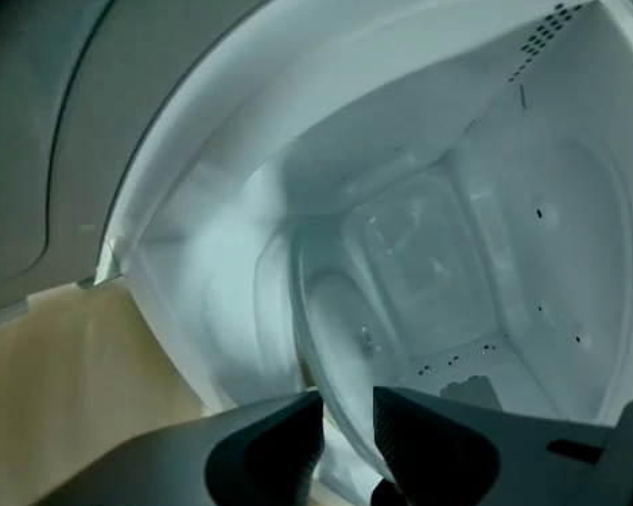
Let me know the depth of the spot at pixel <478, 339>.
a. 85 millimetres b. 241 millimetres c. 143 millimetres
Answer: b
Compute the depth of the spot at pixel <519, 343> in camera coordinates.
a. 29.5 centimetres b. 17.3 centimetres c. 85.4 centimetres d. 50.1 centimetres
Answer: b
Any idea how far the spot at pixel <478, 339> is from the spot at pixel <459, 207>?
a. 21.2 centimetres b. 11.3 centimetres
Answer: a
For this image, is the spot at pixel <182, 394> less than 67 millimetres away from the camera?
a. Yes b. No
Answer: b
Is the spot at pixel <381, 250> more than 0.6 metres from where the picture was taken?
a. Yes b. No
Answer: b
